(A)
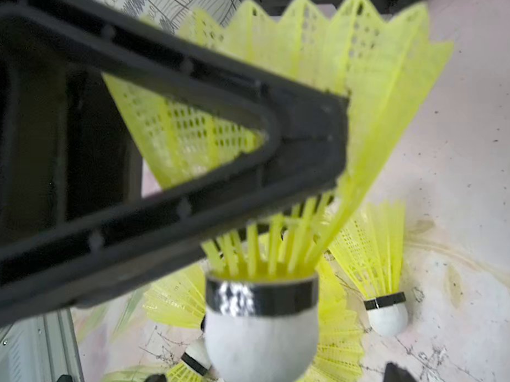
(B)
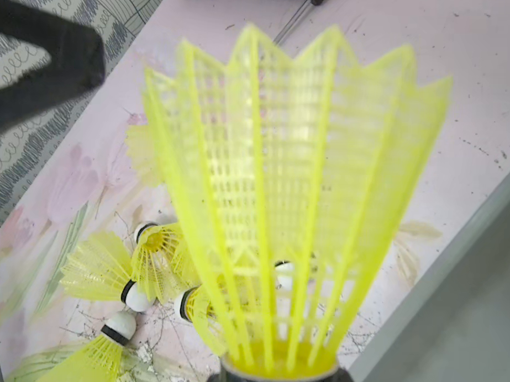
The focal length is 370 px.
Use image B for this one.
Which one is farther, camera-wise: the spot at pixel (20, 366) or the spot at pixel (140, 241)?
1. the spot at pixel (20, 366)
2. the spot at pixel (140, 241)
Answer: 1.
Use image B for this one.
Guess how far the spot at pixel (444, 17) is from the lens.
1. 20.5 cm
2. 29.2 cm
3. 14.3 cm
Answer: 2.
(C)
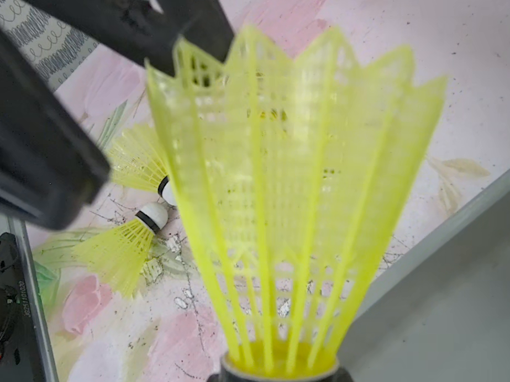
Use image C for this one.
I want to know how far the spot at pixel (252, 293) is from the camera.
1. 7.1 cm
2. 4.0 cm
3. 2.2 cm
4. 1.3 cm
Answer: 1.
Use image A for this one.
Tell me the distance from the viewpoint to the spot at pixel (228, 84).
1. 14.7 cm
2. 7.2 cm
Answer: 2.
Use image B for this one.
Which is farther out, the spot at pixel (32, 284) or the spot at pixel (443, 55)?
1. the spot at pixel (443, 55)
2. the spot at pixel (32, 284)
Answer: 2.
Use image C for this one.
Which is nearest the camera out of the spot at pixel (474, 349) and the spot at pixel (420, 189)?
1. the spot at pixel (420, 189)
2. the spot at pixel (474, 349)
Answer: 2.
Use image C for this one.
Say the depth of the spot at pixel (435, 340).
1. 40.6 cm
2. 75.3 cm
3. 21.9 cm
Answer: 3.
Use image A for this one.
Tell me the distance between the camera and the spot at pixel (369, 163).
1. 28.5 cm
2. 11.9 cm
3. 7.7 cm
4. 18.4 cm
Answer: 3.
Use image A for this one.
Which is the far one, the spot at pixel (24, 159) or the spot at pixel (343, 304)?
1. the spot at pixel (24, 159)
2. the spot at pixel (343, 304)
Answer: 2.
